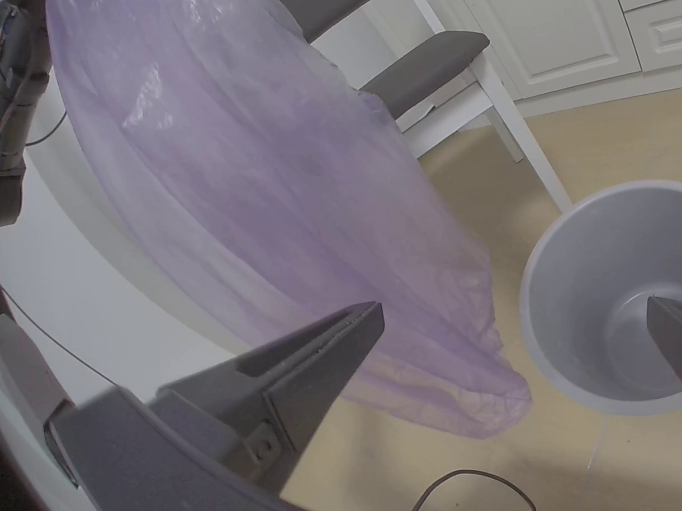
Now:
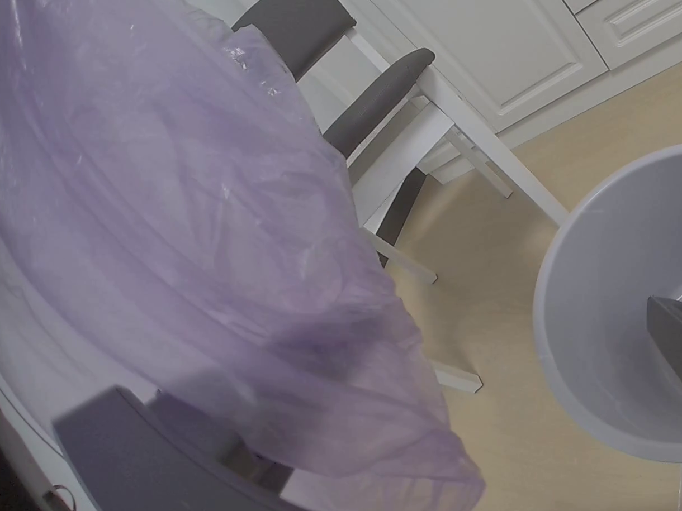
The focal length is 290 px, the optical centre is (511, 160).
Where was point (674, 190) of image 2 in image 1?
[657, 213]
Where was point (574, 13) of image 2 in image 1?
[624, 10]
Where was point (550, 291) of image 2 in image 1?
[539, 265]
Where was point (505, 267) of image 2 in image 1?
[501, 226]
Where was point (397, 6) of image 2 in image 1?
out of view
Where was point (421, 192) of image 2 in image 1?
hidden
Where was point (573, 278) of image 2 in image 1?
[559, 258]
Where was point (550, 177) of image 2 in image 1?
[561, 155]
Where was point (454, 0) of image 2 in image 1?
out of view
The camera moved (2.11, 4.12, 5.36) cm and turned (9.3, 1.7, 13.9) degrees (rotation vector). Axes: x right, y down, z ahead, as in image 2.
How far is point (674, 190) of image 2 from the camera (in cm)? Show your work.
Same point in image 1: (657, 213)
Lens distortion: too large to triangulate
Estimated depth ≈ 25.1 cm
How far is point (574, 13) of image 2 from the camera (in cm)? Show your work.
Same point in image 1: (624, 10)
Lens distortion: too large to triangulate
Estimated depth ≈ 65.0 cm
